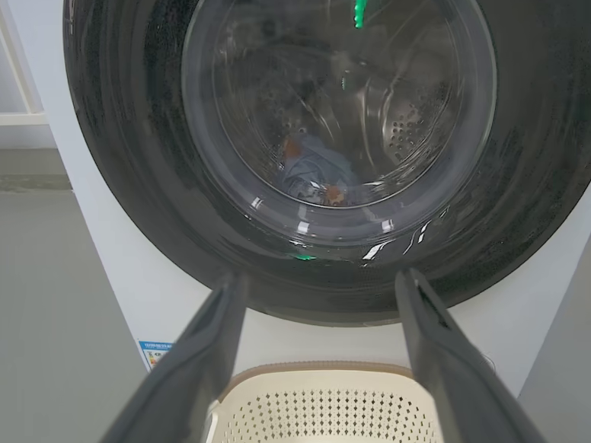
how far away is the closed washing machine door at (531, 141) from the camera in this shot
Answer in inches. 11.8 in
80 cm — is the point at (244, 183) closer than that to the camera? yes
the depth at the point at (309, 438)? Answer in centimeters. 52.5 cm
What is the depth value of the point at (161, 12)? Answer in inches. 12.4 in
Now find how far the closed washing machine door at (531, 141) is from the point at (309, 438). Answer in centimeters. 47.8 cm
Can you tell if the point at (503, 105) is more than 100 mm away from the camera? yes
